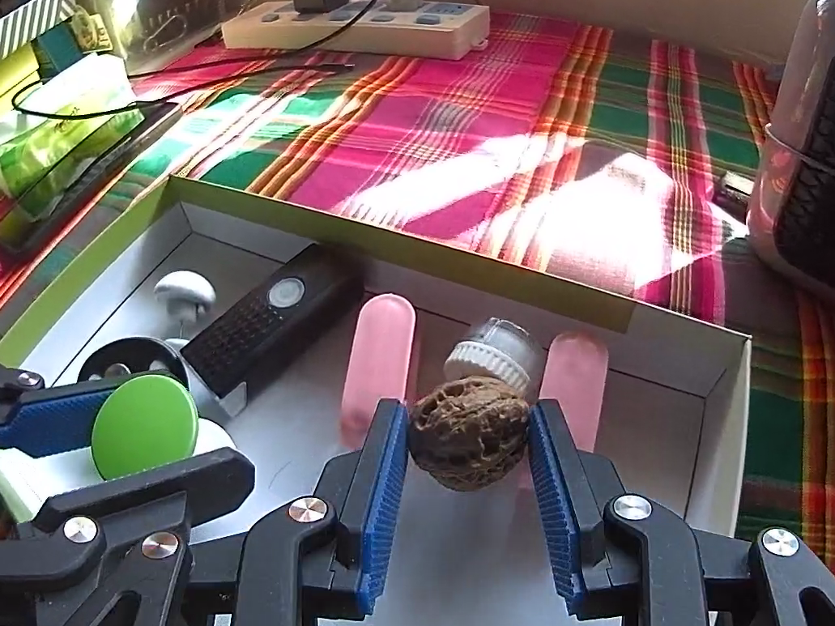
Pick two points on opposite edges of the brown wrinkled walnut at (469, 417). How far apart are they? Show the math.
Physical size ≈ 2.9 cm
Endpoints: (465, 490), (472, 376)
Apparent size = √((472 - 465)² + (490 - 376)²) = 114 px
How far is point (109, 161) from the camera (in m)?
0.26
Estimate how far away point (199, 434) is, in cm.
10.5
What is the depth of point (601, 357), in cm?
13.7
